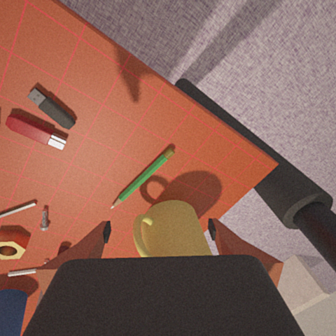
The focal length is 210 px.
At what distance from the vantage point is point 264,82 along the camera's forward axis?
113.9 cm

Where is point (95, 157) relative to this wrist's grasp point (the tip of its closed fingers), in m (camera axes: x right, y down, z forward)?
(-0.082, -0.056, 0.088)

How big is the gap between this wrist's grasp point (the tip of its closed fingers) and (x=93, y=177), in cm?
14.0

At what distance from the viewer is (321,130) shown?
4.643 ft

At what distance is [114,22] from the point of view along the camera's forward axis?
33.58 inches

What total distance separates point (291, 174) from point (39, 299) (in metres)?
0.488

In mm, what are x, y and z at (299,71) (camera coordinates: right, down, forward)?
(714, -524, 1145)

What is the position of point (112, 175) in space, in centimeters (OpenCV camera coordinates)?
(-7.3, 0.9, 26.4)

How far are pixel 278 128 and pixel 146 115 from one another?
1339 mm

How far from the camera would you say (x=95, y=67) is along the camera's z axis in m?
0.191

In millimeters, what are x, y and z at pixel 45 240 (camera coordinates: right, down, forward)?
(-187, 110, 307)

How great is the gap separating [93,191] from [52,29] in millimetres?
180

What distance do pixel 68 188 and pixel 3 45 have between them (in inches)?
6.28

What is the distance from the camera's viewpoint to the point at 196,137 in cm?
25.7

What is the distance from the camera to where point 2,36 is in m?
0.164

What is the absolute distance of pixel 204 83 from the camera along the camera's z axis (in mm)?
1075

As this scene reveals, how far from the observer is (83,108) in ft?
0.687

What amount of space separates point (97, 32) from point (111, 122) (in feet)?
0.270

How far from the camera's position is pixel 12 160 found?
22.6cm

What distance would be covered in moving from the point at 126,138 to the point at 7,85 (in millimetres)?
120
